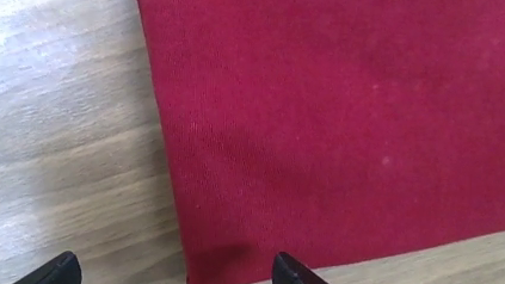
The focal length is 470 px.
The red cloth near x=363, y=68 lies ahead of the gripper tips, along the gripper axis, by 55 mm.
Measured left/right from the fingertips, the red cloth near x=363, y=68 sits 64 mm to the right.
